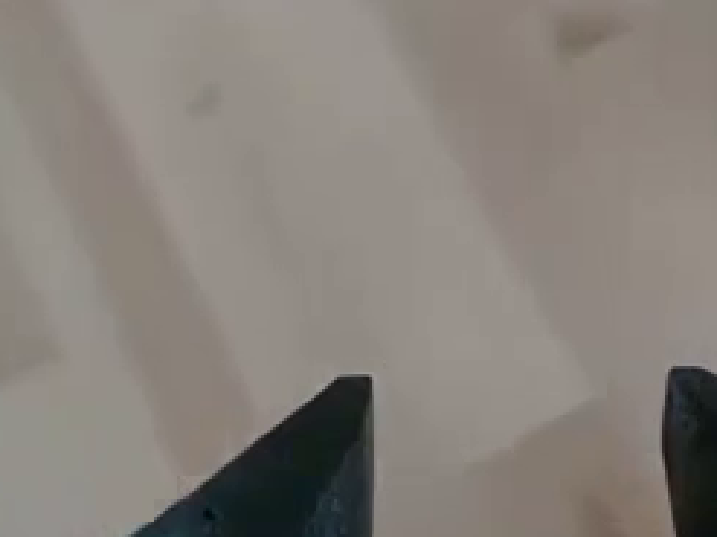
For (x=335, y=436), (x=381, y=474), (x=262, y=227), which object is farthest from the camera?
(x=262, y=227)

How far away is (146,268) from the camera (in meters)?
0.308

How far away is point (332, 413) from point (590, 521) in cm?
19.9

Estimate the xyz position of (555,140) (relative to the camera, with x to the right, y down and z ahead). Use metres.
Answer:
(0.062, -0.040, 0.291)

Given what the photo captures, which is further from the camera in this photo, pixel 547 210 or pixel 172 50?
pixel 172 50

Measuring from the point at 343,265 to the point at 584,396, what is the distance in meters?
0.084

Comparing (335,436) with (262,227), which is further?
(262,227)

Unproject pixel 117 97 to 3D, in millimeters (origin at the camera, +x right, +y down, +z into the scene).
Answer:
(-80, -58, 322)

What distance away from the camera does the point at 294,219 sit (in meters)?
0.302

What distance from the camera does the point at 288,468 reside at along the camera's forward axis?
0.078 m

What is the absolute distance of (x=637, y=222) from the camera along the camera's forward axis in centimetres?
28.2

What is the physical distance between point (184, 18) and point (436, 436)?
0.163 meters

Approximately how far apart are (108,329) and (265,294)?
5.2 cm

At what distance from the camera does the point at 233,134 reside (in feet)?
1.022

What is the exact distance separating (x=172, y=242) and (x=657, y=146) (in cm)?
15.7

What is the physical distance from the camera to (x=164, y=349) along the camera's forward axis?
0.302m

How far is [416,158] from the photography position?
0.980ft

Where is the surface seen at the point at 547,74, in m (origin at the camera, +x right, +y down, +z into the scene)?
(0.061, -0.062, 0.296)

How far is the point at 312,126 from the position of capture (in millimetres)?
307

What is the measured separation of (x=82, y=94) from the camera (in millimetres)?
324

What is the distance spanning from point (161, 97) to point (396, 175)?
85 millimetres

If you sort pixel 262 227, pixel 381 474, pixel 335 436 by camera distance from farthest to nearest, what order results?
1. pixel 262 227
2. pixel 381 474
3. pixel 335 436

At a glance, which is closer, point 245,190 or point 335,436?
point 335,436
